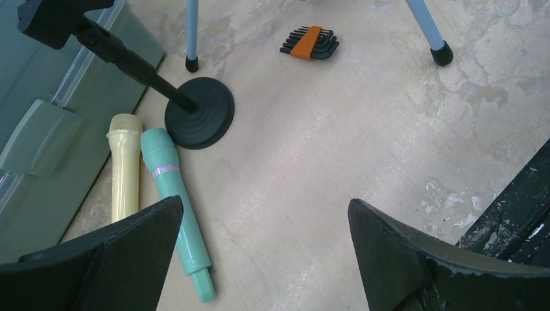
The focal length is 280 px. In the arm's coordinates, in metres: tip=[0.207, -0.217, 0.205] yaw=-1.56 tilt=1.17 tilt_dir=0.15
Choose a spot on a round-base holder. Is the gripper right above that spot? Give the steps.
Round-base holder: at (195, 129)
Going straight down, the gripper lands at: (324, 226)
Offset right in the image ≈ -0.170 m
Offset up in the image ≈ 0.134 m
Image right, in the arm's axes = (cos(yaw), sin(yaw)) = (cos(-1.56), sin(-1.56)) = (0.011, -1.000)
Image up, in the arm's axes = (-sin(yaw), cos(yaw)) = (1.000, 0.011)
Move = offset right * image right + offset up * image up = -0.170 * (0.011, -1.000) + 0.134 * (1.000, 0.011) = (0.132, 0.171) m
Target = tip + move = (0.207, -0.217) + (0.132, 0.171) = (0.339, -0.046) m
Length of the move = sqrt(0.132^2 + 0.171^2) = 0.216 m
Lined up (within 0.02 m)? 0.216 >= 0.02, so no
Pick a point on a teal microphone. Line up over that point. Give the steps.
Teal microphone: at (161, 159)
Going straight down, the gripper lands at: (324, 226)
Offset right in the image ≈ -0.205 m
Offset up in the image ≈ 0.087 m
Image right, in the arm's axes = (cos(yaw), sin(yaw)) = (cos(-1.56), sin(-1.56)) = (0.011, -1.000)
Image up, in the arm's axes = (-sin(yaw), cos(yaw)) = (1.000, 0.011)
Move = offset right * image right + offset up * image up = -0.205 * (0.011, -1.000) + 0.087 * (1.000, 0.011) = (0.085, 0.206) m
Target = tip + move = (0.207, -0.217) + (0.085, 0.206) = (0.292, -0.011) m
Length of the move = sqrt(0.085^2 + 0.206^2) = 0.223 m
Lined up before the move (within 0.02 m)? 0.223 >= 0.02, so no
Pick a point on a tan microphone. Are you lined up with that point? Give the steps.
Tan microphone: at (126, 127)
Going straight down, the gripper lands at: (324, 226)
Offset right in the image ≈ -0.266 m
Offset up in the image ≈ 0.137 m
Image right, in the arm's axes = (cos(yaw), sin(yaw)) = (cos(-1.56), sin(-1.56)) = (0.011, -1.000)
Image up, in the arm's axes = (-sin(yaw), cos(yaw)) = (1.000, 0.011)
Move = offset right * image right + offset up * image up = -0.266 * (0.011, -1.000) + 0.137 * (1.000, 0.011) = (0.134, 0.268) m
Target = tip + move = (0.207, -0.217) + (0.134, 0.268) = (0.341, 0.051) m
Length of the move = sqrt(0.134^2 + 0.268^2) = 0.300 m
Lined up (within 0.02 m)? 0.300 >= 0.02, so no
